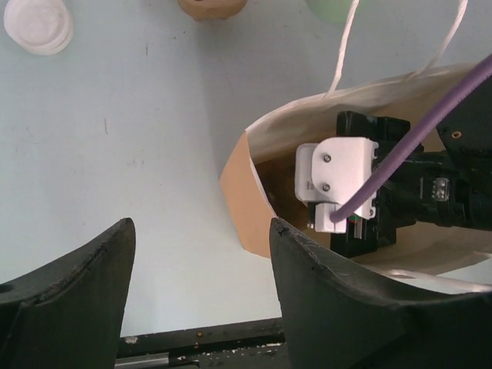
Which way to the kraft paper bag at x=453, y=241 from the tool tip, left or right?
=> Right.
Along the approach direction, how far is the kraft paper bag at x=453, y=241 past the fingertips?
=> 68 mm.
